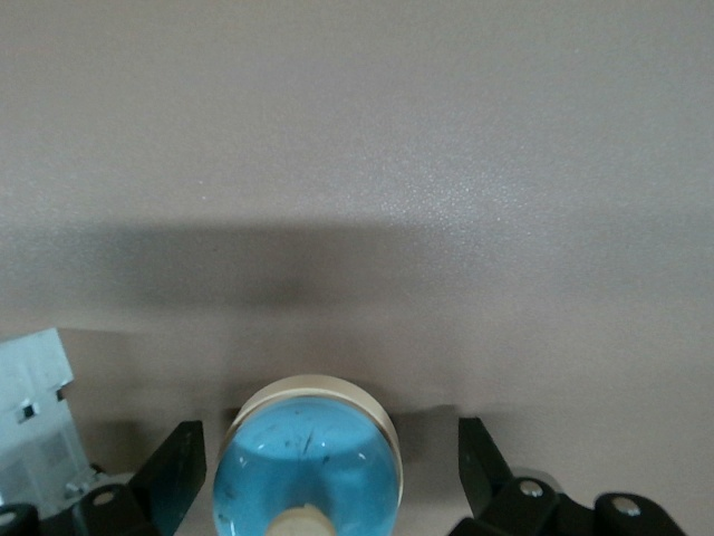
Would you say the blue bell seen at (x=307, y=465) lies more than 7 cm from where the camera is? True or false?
True
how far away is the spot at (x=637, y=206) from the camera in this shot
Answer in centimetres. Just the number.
14.8
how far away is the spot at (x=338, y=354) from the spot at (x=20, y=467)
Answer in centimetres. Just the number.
10.2
